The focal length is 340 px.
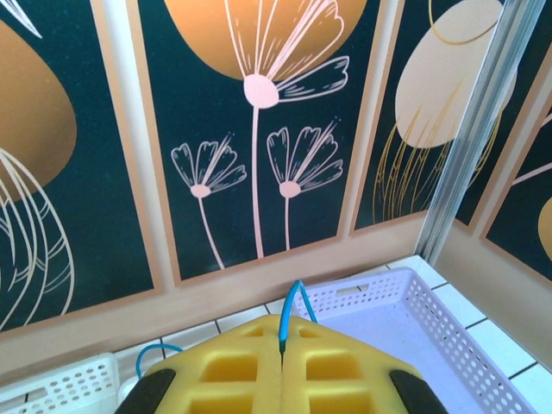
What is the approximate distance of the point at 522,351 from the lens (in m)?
0.61

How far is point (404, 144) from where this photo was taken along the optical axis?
2.035 feet

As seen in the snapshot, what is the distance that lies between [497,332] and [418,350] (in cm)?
17.4

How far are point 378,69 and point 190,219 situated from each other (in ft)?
1.17

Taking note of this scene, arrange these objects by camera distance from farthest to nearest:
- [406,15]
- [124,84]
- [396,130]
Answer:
[396,130]
[406,15]
[124,84]

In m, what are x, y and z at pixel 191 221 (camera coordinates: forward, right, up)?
(0.508, -0.124, -0.018)

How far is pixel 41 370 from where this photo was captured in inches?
20.90

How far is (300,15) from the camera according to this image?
16.26 inches

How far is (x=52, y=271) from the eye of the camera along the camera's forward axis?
0.45 metres

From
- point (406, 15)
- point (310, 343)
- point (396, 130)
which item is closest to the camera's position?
point (310, 343)

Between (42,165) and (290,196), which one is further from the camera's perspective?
(290,196)

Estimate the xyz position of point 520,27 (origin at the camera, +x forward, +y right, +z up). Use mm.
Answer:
(547, 398, 294)

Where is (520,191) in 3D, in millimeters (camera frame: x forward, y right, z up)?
(620, 452, 33)

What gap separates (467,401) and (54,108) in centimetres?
69.1

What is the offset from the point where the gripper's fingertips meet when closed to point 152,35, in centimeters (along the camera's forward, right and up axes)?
(26.4, -13.1, 21.7)

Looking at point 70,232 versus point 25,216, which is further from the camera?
point 70,232

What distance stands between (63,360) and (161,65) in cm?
48.1

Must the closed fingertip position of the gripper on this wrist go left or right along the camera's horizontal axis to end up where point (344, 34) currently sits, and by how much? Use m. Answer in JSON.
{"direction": "right", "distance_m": 0.092}

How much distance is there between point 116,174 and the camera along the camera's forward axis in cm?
42.2

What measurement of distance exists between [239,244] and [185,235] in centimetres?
9.7

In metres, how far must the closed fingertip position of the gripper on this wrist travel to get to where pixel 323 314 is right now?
0.57

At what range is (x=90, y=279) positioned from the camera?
19.15 inches

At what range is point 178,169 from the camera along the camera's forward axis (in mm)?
454

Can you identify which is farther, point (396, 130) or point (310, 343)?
point (396, 130)

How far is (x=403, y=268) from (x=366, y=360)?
630 mm

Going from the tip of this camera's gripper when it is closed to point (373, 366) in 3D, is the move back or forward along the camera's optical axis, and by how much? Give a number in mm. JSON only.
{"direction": "back", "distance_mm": 28}

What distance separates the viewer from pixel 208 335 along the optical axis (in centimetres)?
60.9
